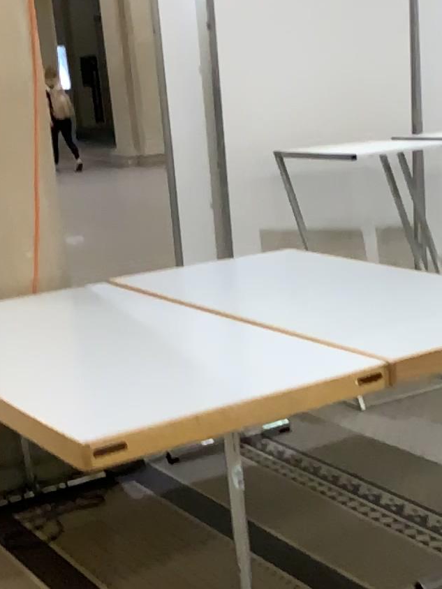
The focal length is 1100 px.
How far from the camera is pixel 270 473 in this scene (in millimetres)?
4012

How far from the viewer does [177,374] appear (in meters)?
2.79

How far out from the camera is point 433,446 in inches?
163

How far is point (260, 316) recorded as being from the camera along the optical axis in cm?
333

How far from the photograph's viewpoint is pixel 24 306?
12.4 feet

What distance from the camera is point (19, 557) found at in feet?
11.7

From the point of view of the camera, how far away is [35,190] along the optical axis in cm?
406

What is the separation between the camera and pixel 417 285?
3649 millimetres

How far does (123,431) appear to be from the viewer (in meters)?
2.42
